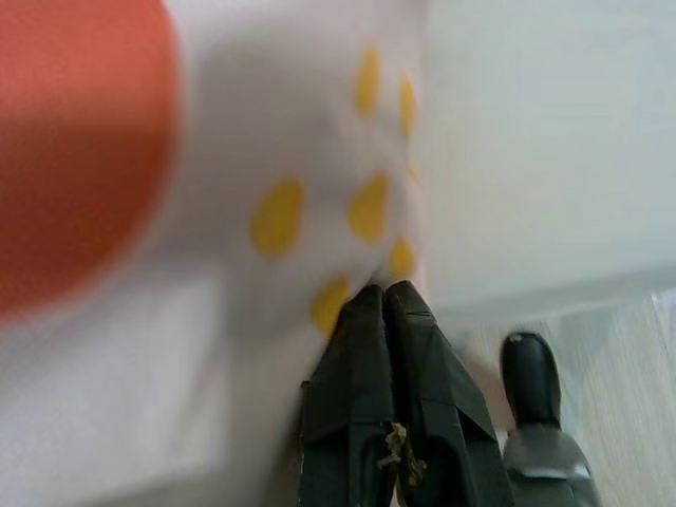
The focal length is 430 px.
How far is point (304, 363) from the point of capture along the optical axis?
0.078 metres

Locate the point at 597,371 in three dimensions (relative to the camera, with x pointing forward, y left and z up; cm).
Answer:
(60.6, -37.1, -18.0)

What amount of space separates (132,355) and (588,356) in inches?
26.85

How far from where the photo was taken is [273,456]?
74mm

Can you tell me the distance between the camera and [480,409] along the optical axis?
0.071 metres

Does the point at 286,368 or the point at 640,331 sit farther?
the point at 640,331

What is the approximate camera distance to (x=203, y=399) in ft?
0.223

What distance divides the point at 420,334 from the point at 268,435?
0.032 meters

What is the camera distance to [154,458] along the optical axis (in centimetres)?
6.7

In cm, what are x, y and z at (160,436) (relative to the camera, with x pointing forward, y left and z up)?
(6.6, 2.7, -2.9)

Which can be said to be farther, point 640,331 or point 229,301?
point 640,331

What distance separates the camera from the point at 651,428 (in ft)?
1.942

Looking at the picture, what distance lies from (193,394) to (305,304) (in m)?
0.025

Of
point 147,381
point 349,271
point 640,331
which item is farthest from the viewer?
point 640,331

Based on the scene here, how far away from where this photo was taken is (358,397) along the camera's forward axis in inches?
2.60

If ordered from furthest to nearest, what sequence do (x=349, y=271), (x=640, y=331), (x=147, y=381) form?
(x=640, y=331) → (x=349, y=271) → (x=147, y=381)

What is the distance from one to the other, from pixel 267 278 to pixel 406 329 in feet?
0.086

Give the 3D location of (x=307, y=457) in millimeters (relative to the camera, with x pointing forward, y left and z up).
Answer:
(65, 4, -33)

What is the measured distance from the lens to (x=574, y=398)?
0.610 metres

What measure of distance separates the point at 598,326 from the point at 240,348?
0.658 m

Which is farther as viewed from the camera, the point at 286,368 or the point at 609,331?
the point at 609,331

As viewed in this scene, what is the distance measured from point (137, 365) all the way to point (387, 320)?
4.2cm

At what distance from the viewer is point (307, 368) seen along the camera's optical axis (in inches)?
3.10
